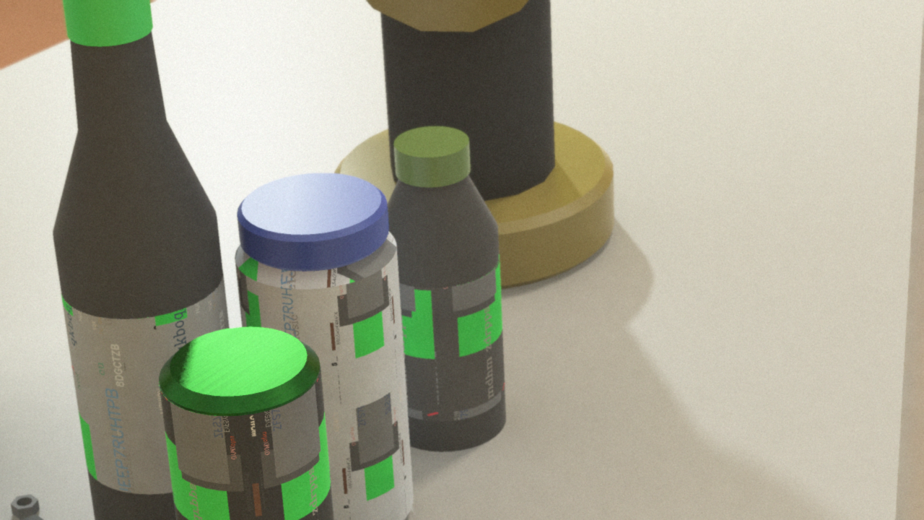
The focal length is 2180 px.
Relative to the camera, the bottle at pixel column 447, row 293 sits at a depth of 87.5 cm.
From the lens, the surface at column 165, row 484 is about 81.7 cm away.
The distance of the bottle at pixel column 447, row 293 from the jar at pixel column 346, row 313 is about 8.6 cm.
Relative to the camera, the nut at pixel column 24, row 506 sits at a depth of 87.8 cm.
